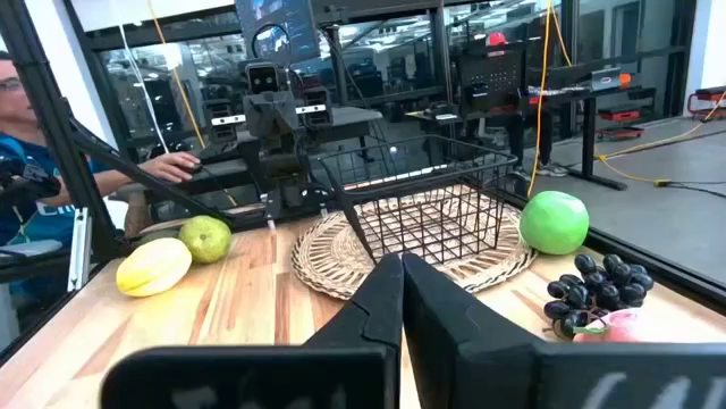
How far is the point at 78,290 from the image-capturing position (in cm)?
58.4

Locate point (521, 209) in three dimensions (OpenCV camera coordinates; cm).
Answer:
(25.0, 0.8, 60.7)

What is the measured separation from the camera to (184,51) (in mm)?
3359

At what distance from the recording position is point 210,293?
0.509 meters

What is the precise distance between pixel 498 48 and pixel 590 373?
257.1cm

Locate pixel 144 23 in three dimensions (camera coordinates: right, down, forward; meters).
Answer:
(-2.002, -1.608, 3.224)

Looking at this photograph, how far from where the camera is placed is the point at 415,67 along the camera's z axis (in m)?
3.621

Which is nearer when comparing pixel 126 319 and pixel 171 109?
pixel 126 319

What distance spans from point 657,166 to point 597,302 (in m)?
3.580

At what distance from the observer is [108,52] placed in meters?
3.277

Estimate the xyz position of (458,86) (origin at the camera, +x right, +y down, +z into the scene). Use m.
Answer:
(0.567, -0.755, 2.352)

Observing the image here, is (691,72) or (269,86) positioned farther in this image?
(691,72)

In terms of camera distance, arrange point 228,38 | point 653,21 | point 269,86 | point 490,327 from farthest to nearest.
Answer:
1. point 653,21
2. point 228,38
3. point 269,86
4. point 490,327

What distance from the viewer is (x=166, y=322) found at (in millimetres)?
457

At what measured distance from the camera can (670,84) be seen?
4398mm

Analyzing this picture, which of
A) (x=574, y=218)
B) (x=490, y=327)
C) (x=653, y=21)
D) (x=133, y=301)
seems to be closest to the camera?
(x=490, y=327)

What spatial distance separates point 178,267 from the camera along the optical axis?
0.539 metres

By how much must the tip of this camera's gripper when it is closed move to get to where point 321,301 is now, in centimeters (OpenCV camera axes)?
(-7.0, 10.0, 34.3)

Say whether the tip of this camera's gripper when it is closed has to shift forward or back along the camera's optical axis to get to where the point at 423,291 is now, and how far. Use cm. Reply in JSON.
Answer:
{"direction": "back", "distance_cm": 3.0}

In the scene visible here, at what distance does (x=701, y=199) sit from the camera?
2435 millimetres

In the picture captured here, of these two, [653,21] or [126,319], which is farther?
[653,21]

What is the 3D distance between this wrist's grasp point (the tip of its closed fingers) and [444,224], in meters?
0.506

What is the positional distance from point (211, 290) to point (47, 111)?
16.62 inches

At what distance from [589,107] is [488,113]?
3.639ft

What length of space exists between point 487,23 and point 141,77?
3.336m

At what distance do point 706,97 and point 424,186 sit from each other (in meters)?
5.136

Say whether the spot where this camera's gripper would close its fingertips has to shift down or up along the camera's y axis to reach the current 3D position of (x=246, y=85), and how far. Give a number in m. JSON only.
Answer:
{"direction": "up", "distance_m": 0.214}
